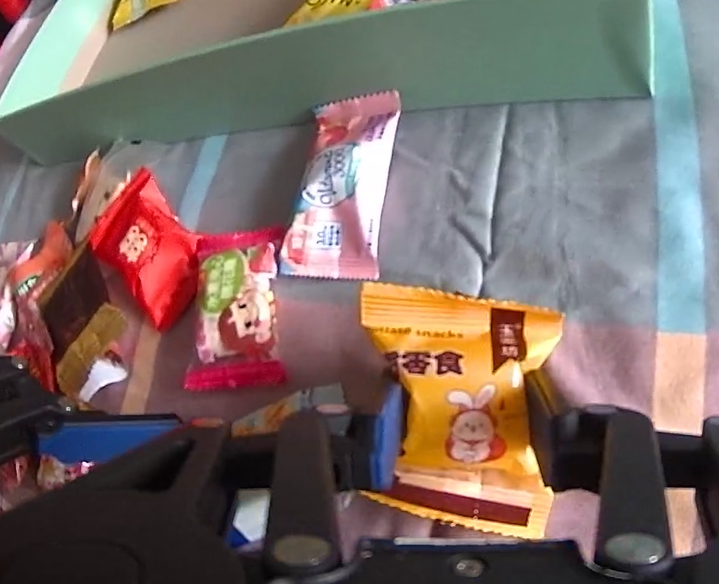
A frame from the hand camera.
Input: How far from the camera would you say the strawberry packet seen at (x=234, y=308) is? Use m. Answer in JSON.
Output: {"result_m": 0.210}
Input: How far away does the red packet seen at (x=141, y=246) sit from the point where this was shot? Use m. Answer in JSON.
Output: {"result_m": 0.239}
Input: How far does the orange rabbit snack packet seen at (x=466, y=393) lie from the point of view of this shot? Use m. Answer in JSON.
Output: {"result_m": 0.137}
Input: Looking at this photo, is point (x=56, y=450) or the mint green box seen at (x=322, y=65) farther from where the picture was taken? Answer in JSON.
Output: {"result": "mint green box seen at (x=322, y=65)"}
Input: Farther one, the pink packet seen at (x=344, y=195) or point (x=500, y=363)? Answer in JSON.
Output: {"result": "pink packet seen at (x=344, y=195)"}
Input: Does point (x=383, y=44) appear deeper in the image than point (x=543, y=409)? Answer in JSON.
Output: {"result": true}
